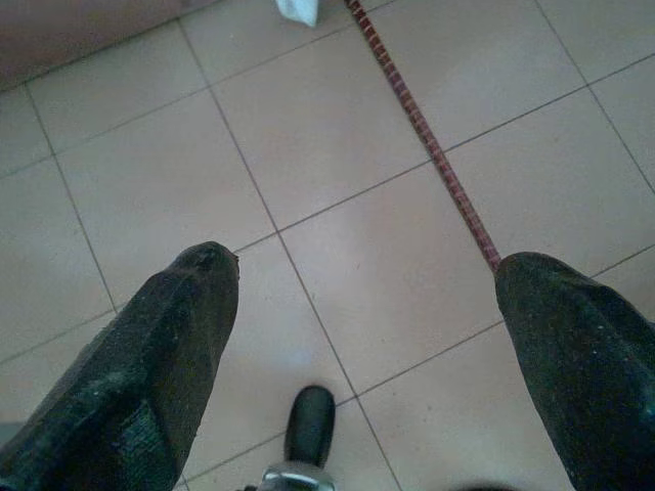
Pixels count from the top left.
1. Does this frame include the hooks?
no
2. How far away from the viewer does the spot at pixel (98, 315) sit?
I'd estimate 67.0 cm.
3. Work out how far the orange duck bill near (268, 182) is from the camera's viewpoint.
I'd need a view that shows the orange duck bill, and this one doesn't.
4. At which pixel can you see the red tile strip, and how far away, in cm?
(431, 142), 71.5 cm
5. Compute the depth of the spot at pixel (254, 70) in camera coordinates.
Around 73.5 cm.
